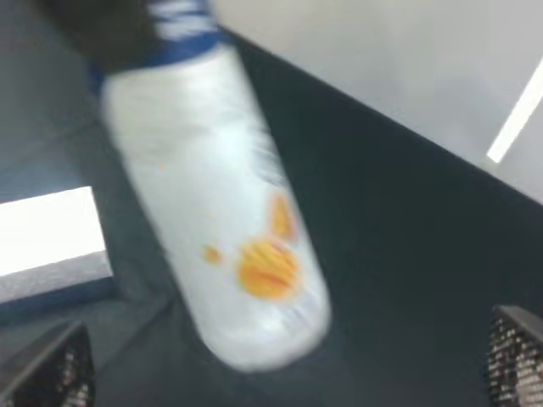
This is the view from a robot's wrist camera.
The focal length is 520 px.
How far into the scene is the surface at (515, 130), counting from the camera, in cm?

56.1 centimetres

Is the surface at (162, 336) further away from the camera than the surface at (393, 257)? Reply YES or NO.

NO

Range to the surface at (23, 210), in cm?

42.3 centimetres

